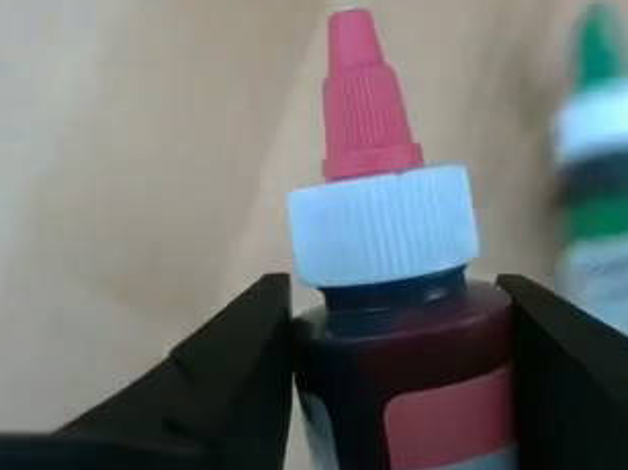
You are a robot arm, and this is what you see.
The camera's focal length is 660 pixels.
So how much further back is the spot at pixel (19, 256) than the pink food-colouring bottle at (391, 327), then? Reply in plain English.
The spot at pixel (19, 256) sits deeper in the scene than the pink food-colouring bottle at (391, 327), by 2.9 inches.
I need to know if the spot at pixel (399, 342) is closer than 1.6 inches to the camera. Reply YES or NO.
NO
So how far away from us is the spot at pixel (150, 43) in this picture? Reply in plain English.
The range from the camera to the spot at pixel (150, 43) is 6.6 inches.
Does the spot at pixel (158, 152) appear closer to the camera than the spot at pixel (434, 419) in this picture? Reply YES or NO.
NO
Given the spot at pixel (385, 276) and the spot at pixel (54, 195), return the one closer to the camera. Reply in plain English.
In the depth comparison of the spot at pixel (385, 276) and the spot at pixel (54, 195), the closer one is the spot at pixel (385, 276).
